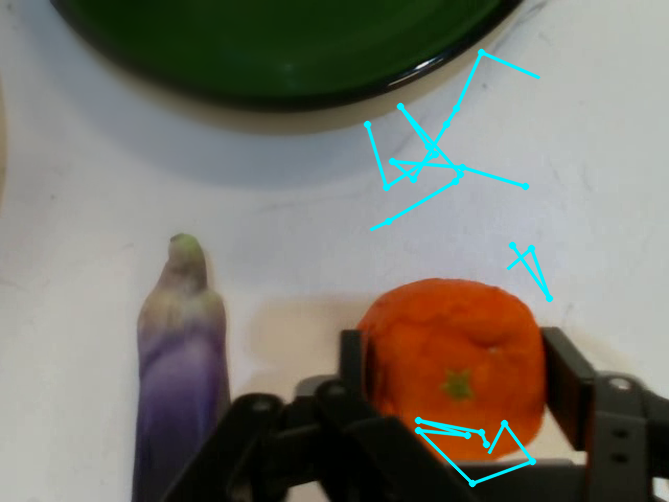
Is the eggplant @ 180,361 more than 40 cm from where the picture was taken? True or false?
False.
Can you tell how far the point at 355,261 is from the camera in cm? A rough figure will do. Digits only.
25
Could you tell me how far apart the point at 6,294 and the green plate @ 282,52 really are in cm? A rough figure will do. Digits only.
15
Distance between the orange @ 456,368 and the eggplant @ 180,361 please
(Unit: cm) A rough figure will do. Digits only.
10
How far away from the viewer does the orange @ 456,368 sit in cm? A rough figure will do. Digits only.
16
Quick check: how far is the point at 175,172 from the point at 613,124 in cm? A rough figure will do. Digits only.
17
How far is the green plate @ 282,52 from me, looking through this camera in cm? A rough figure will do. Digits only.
25
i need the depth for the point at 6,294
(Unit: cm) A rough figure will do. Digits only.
26
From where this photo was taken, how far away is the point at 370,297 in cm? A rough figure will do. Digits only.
25
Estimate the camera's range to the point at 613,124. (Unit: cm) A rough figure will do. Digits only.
24
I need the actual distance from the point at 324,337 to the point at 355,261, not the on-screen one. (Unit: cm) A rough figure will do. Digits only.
3
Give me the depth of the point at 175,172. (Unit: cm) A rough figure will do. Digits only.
26
